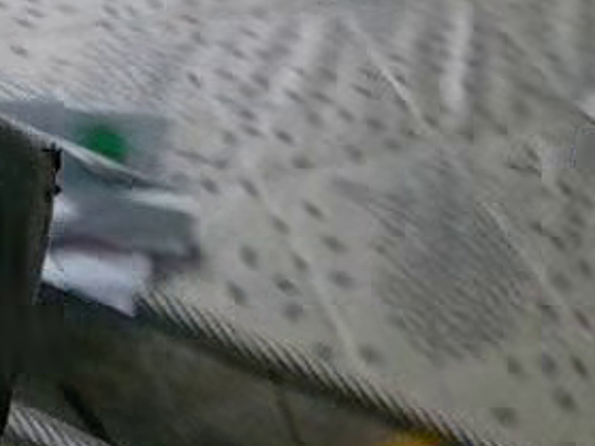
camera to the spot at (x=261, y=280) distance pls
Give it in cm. roughly 33.1cm
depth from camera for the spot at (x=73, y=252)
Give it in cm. roughly 30.7cm
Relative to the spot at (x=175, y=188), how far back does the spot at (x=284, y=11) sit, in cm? roughly 8.8cm
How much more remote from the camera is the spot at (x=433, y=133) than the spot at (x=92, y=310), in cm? roughly 9.6cm
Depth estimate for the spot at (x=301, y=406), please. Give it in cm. roughly 31.3cm
